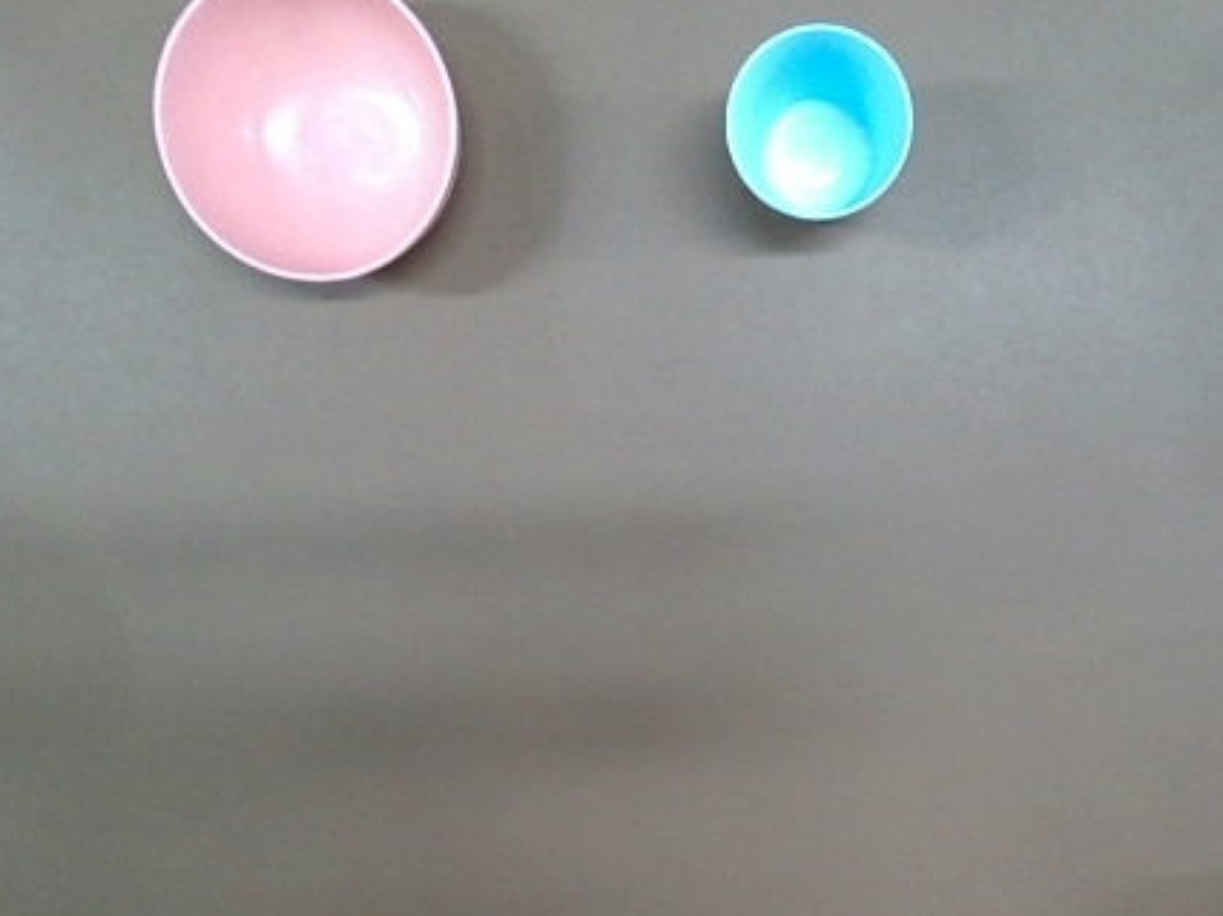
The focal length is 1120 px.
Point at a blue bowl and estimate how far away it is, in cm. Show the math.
Location: (819, 101)
Endpoints: (819, 24), (819, 219)
Apparent size = 219 - 24 = 195 px
Real size ~ 8.9 cm
Depth = focal length * real size / apparent size = 1120 * 8.9 / 195 = 51.1 cm
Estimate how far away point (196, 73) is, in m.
0.484
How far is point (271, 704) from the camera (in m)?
0.595
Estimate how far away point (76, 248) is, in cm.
54.9
